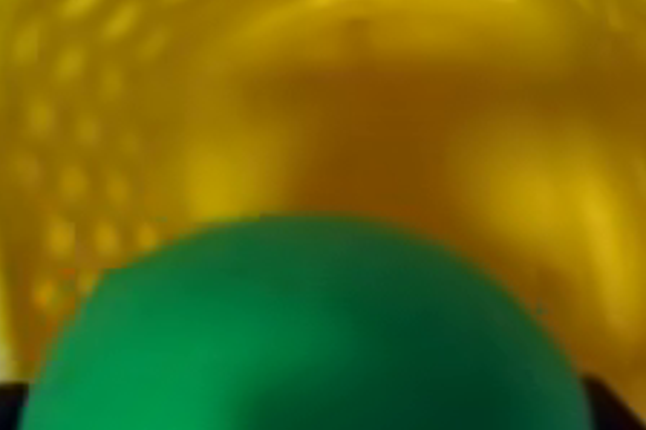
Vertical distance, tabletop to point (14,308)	90 millimeters.
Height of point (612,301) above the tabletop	0 millimeters.
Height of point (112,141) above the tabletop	39 millimeters.
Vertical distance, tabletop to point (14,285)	89 millimeters.
